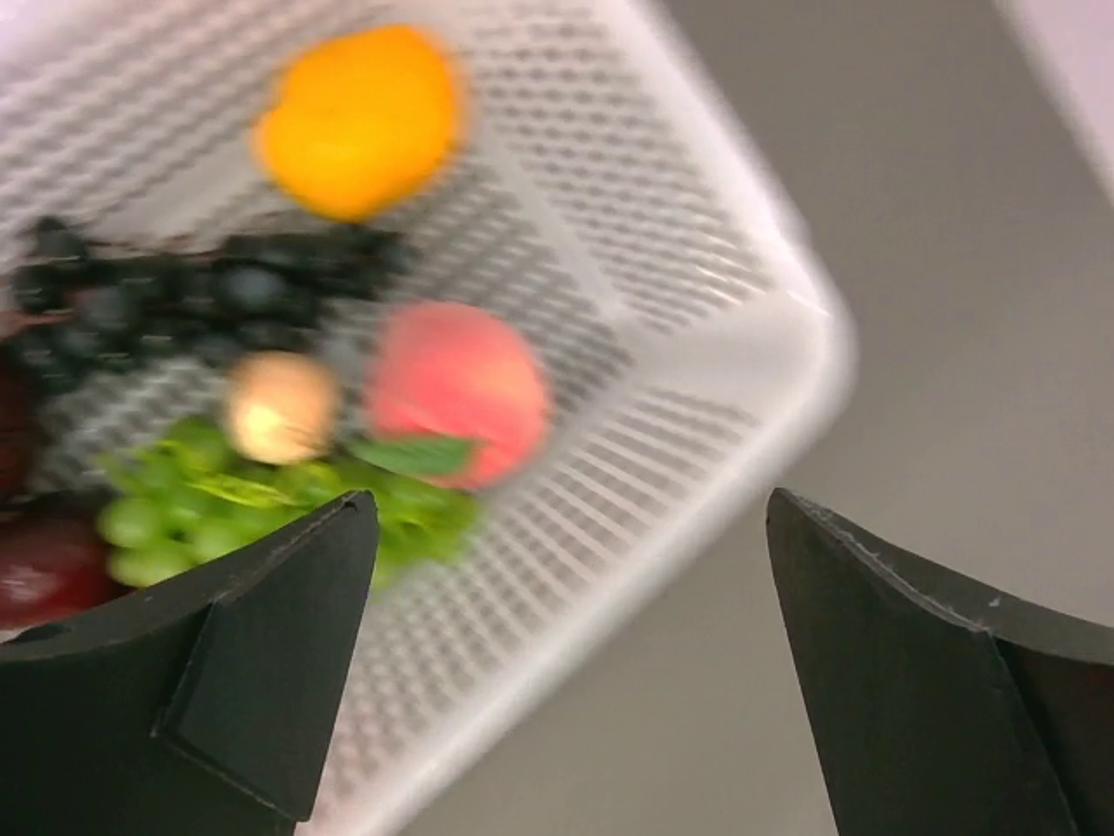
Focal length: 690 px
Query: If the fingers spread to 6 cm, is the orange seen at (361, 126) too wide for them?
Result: Yes
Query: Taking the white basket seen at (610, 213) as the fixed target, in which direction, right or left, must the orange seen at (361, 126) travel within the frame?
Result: Right
